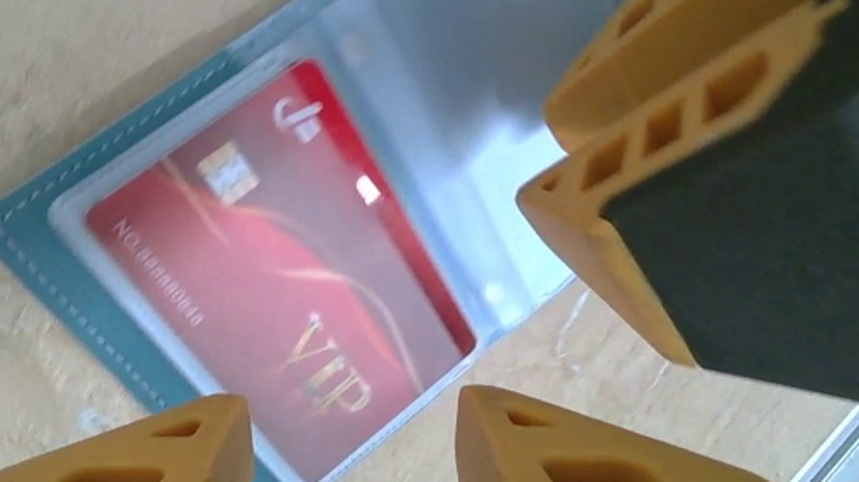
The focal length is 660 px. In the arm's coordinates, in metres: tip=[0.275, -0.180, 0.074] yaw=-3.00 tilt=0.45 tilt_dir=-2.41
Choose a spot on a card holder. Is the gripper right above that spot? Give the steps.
Card holder: pixel (29, 235)
Going straight down, the gripper lands at: (263, 296)
Error right in the picture ≈ -0.044 m
Error up in the picture ≈ 0.016 m
Picture right, in the arm's axes = (cos(yaw), sin(yaw)) = (cos(-3.00), sin(-3.00)) = (-0.990, -0.141)
Picture up, in the arm's axes = (-sin(yaw), cos(yaw)) = (0.141, -0.990)
Move = error right × picture right + error up × picture up = -0.044 × (-0.990, -0.141) + 0.016 × (0.141, -0.990) = (0.046, -0.010) m
Target = tip + move = (0.275, -0.180) + (0.046, -0.010) = (0.321, -0.190) m
Distance to move = √(0.046² + (-0.010)²) = 0.047 m
Lined up (within 0.02 m)? 0.047 ≥ 0.02, so no
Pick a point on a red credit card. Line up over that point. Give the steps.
Red credit card: pixel (274, 283)
Going straight down, the gripper lands at: (263, 296)
Error right in the picture ≈ 0.002 m
Error up in the picture ≈ 0.003 m
Picture right, in the arm's axes = (cos(yaw), sin(yaw)) = (cos(-3.00), sin(-3.00)) = (-0.990, -0.141)
Picture up, in the arm's axes = (-sin(yaw), cos(yaw)) = (0.141, -0.990)
Move = error right × picture right + error up × picture up = 0.002 × (-0.990, -0.141) + 0.003 × (0.141, -0.990) = (-0.002, -0.003) m
Target = tip + move = (0.275, -0.180) + (-0.002, -0.003) = (0.273, -0.183) m
Distance to move = √((-0.002)² + (-0.003)²) = 0.004 m
Already lined up (within 0.02 m)? 0.004 < 0.02, so yes
